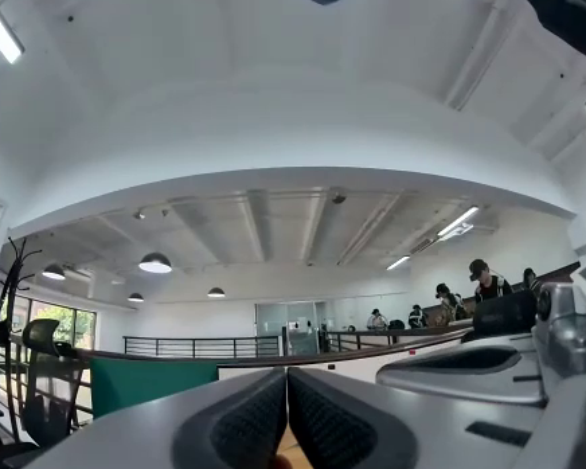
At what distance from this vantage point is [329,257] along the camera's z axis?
19.247 feet

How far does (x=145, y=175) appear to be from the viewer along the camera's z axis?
1.293 m

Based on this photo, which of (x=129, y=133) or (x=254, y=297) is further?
(x=254, y=297)

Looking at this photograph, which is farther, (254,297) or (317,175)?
(254,297)

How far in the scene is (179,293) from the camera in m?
5.419

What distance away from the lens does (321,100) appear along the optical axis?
1.741 meters

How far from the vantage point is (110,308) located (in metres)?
4.220

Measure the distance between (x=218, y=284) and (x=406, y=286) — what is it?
577.7 cm

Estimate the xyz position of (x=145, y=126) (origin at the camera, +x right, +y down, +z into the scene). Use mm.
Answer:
(-1355, -1077, 1588)

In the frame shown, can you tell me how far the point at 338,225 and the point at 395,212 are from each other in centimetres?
125.5

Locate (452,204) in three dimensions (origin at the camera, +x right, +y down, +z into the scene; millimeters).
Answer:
(3373, -735, 3787)

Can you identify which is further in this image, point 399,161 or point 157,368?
point 399,161

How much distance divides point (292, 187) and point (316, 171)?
8.56 inches

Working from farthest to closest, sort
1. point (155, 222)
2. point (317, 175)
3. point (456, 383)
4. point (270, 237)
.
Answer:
point (270, 237) > point (155, 222) > point (317, 175) > point (456, 383)

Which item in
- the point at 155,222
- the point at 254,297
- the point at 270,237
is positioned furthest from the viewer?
the point at 254,297

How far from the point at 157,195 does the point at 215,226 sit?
2.919 meters

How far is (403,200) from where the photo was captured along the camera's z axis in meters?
3.717

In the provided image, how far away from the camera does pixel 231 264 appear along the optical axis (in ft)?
18.890

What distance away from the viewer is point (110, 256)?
13.128 feet

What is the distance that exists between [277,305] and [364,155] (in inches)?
195.92

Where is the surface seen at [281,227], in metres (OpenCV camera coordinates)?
(-0.258, -0.158, 4.628)

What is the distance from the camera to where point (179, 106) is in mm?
1712

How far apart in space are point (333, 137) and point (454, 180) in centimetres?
105.3
